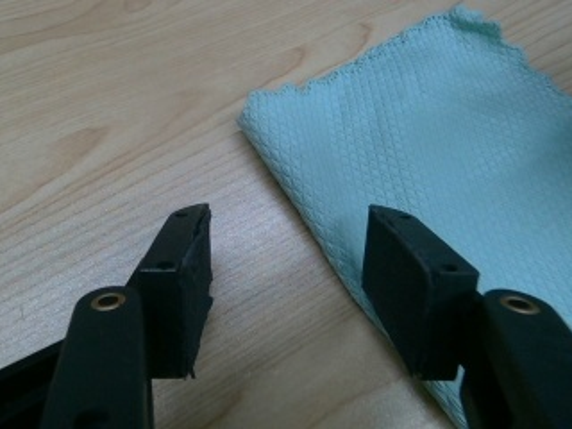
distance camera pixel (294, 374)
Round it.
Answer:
0.10 metres.
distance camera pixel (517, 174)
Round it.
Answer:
0.14 metres.
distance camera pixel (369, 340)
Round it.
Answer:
0.11 metres.
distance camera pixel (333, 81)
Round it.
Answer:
0.15 metres.
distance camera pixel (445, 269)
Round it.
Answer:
0.07 metres.
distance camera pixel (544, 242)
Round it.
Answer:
0.13 metres.
